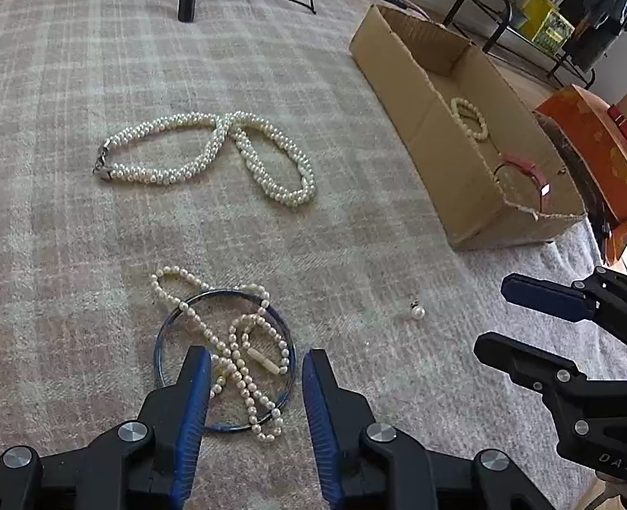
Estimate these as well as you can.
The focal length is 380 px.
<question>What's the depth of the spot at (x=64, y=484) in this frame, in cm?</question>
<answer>Close to 5.7 centimeters.</answer>
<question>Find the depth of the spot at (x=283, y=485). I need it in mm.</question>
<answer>It's about 159 millimeters away.</answer>
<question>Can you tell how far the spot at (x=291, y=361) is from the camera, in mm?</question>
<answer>I'd estimate 189 millimeters.</answer>
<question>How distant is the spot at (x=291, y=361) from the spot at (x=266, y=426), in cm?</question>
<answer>Straight line: 3.6 centimeters.</answer>
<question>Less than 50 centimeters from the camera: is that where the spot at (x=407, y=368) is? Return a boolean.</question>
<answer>True</answer>
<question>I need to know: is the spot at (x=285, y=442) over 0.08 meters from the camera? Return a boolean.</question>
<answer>True</answer>
